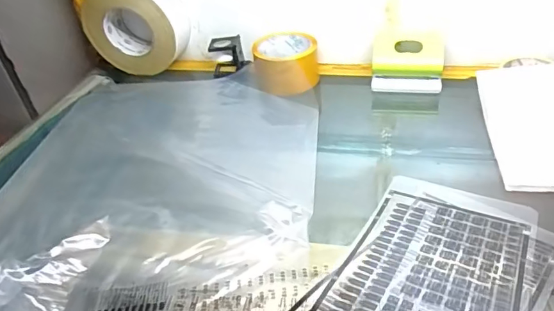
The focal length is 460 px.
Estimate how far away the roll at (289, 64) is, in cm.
67.0
